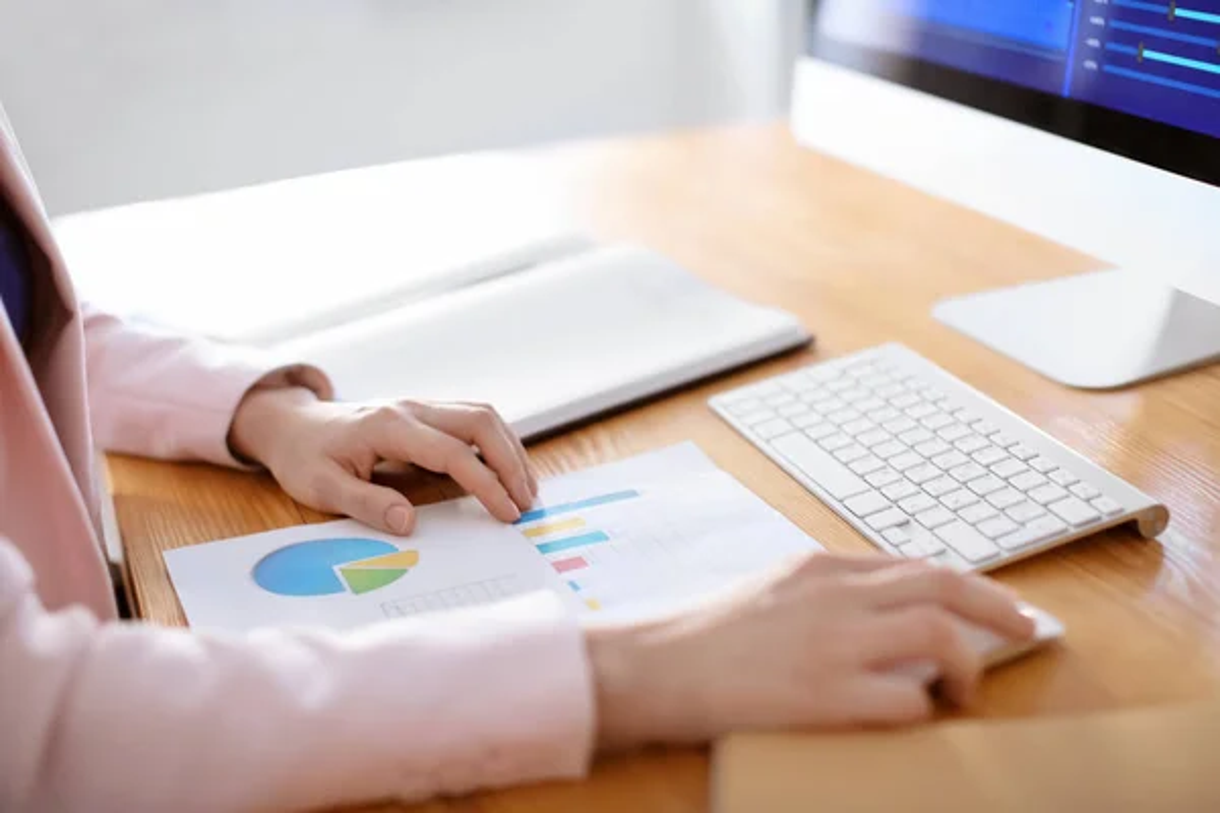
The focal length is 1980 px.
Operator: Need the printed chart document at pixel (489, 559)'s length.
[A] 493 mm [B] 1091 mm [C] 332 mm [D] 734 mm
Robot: C
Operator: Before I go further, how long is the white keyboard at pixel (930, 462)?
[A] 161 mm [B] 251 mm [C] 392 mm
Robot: B
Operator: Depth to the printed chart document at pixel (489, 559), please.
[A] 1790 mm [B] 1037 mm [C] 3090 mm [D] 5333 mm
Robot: B
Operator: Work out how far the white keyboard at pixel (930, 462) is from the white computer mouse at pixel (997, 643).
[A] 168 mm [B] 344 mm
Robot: A
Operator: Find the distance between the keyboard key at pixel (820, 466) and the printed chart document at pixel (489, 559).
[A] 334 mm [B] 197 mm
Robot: B
